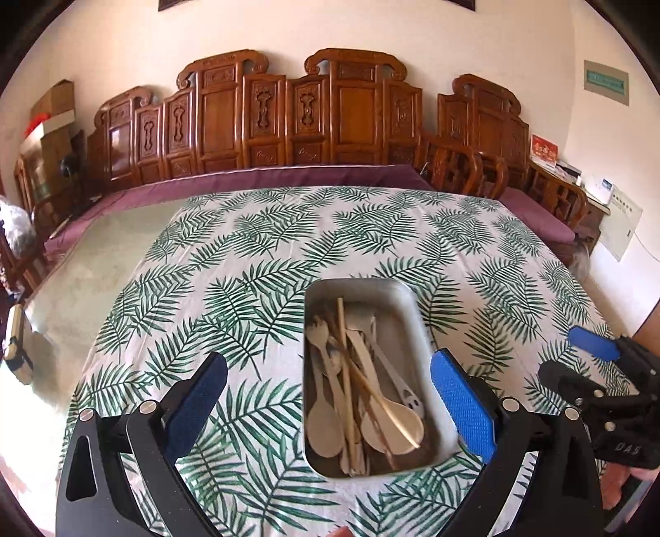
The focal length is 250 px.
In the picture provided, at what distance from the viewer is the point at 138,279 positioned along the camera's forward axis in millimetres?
360

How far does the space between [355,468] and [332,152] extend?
1.272m

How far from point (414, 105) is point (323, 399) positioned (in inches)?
54.78

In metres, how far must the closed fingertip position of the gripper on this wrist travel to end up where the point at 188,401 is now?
0.076

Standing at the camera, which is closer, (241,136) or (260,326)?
(260,326)

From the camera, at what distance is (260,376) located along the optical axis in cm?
25.4

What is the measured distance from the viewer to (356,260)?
411 millimetres

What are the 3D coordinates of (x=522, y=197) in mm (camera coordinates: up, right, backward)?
(467, 1078, -1064)

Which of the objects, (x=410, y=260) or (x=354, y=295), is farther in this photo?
(x=410, y=260)

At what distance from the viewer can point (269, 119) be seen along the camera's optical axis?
41.58 inches

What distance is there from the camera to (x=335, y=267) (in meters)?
0.396

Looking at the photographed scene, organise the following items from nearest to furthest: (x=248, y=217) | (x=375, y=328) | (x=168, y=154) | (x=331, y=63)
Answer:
(x=375, y=328) → (x=248, y=217) → (x=331, y=63) → (x=168, y=154)

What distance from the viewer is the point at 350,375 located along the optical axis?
0.793 ft

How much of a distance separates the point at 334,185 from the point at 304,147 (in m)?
0.373

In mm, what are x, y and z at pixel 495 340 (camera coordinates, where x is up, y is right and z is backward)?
(-82, 228, -290)

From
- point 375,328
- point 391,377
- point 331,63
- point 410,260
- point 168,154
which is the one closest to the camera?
point 391,377

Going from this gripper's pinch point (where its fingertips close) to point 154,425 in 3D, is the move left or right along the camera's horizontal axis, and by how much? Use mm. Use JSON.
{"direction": "left", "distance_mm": 57}

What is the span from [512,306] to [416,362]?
0.222 m

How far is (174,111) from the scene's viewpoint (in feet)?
3.157

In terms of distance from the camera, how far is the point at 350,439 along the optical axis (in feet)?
0.630

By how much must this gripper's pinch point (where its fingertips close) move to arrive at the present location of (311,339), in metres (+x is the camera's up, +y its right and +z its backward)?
(-0.027, -0.019, -0.135)

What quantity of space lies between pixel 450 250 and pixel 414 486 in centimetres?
39.9

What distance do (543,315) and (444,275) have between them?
20.5 centimetres

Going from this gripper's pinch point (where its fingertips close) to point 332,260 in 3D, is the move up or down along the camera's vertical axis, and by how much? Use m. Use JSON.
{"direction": "up", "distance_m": 0.067}

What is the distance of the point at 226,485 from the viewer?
0.529ft

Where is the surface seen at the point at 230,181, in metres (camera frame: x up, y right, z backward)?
(0.436, -0.438, -0.998)

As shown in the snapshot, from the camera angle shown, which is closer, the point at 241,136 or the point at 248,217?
the point at 248,217
